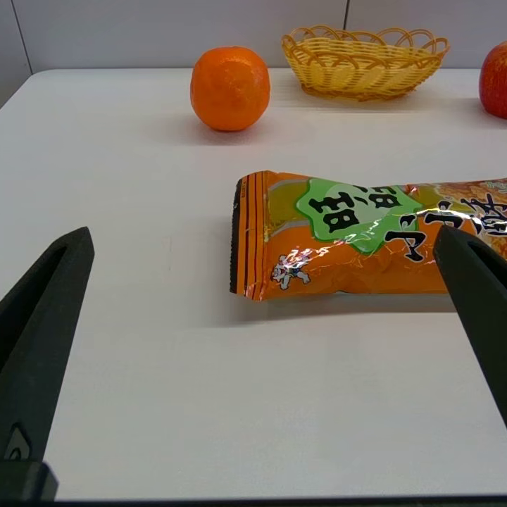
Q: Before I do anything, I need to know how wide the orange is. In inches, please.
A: About 2.9 in
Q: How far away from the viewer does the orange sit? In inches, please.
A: About 15.9 in
